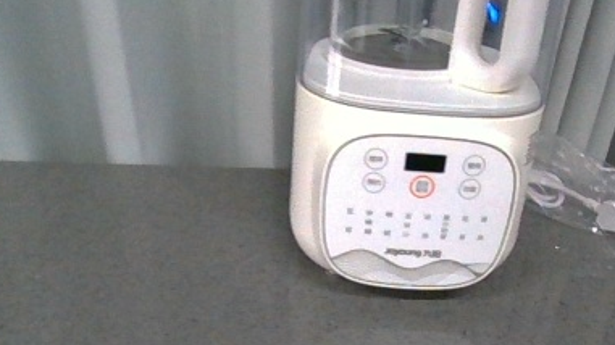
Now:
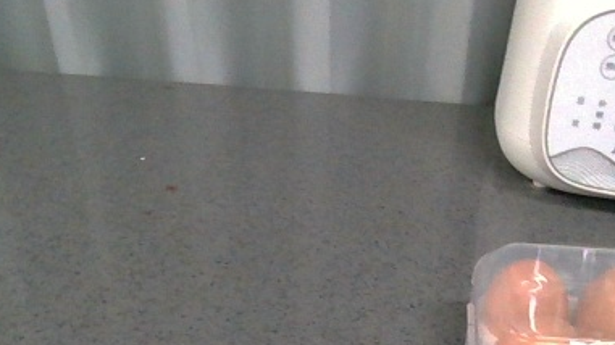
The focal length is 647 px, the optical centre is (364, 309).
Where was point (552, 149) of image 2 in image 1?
[332, 251]
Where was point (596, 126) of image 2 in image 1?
[367, 231]
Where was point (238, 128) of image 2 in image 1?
[39, 221]
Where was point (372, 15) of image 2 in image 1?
[174, 90]
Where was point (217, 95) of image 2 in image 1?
[20, 176]
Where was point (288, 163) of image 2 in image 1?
[87, 266]
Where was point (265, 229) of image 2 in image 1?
out of view
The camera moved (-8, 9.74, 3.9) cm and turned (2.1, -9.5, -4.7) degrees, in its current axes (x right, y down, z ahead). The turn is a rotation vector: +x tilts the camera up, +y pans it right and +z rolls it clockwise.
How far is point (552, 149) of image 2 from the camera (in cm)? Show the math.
Match in image 1: (332, 251)
Lens distortion: small
Without the rotation = (332, 251) rotated by (-2.1, 9.5, 4.7) degrees = (443, 277)
Parallax in y = 277 - 149 = 128 px
Pixels from centre = 277 - 309 = -32 px
Depth = (focal length * move down - pixels from centre * move ahead) / parallax = (647 * 9.74 - (-32) * 3.9) / 128 = (6301.78 - (-124.8)) / 128 = 6426.58 / 128 = 50.2 cm
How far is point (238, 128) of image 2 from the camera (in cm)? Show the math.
Match in image 1: (39, 221)
Lens distortion: small
Without the rotation = (39, 221) rotated by (-2.1, 9.5, 4.7) degrees = (172, 230)
Parallax in y = 230 - 128 = 102 px
Pixels from centre = 230 - 309 = -79 px
Depth = (focal length * move down - pixels from centre * move ahead) / parallax = (647 * 9.74 - (-79) * 3.9) / 102 = (6301.78 - (-308.1)) / 102 = 6609.88 / 102 = 64.8 cm
